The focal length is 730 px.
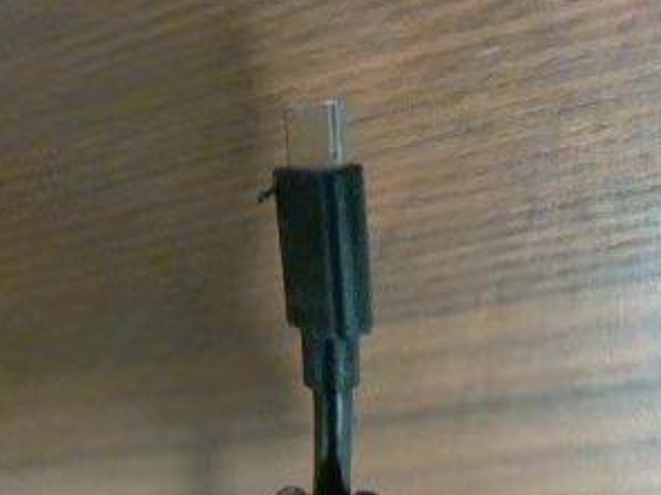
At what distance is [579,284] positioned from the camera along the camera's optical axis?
0.328 ft

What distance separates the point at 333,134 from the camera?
0.09 m

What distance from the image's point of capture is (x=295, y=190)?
3.26 inches

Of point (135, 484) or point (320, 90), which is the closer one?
point (320, 90)

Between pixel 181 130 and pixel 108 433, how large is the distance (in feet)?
0.18

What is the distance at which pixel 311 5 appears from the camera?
9.3cm

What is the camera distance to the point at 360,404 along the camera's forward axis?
0.368 ft

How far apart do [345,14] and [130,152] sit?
0.04 m

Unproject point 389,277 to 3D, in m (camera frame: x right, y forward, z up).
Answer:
(0.008, 0.104, -0.004)

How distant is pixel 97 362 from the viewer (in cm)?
11.7

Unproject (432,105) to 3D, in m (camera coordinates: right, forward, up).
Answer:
(0.013, 0.095, 0.018)

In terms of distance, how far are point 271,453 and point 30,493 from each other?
0.05 metres

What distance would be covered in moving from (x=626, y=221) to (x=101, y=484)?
3.80 inches

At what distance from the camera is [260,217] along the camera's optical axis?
104 millimetres

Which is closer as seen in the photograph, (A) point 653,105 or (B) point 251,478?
(A) point 653,105

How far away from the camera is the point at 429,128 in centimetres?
9.6

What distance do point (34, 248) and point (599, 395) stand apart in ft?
0.29

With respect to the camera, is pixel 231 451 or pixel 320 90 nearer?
pixel 320 90

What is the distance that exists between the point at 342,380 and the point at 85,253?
4.6cm

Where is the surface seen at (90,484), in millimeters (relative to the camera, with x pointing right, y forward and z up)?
(-42, 127, -42)

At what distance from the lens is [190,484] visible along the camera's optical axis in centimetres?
12.3
